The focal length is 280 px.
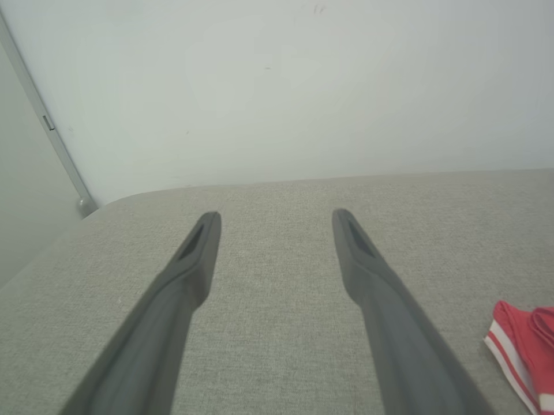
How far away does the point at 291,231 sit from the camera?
332 millimetres

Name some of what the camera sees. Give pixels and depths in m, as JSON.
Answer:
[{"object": "wall", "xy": [325, 86], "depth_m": 0.563}]

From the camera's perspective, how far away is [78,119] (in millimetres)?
700

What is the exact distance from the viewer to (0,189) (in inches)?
23.87

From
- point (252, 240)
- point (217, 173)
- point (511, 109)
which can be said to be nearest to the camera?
point (252, 240)

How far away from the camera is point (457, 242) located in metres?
0.275

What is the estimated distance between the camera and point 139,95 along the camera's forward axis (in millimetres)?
642

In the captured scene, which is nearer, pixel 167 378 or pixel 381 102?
pixel 167 378

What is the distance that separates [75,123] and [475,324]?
875 mm

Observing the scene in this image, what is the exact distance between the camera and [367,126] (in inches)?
23.17

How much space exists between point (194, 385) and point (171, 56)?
0.608 m

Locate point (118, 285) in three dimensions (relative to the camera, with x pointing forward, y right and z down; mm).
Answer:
(297, -163, 80)

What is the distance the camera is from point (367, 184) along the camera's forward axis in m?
0.418

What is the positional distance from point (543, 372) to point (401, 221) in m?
0.185

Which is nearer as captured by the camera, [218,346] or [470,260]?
[218,346]

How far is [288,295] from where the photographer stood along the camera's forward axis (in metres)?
0.251

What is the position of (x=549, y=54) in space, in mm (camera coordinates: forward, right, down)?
(465, 504, -284)

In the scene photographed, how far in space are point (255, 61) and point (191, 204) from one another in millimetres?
328
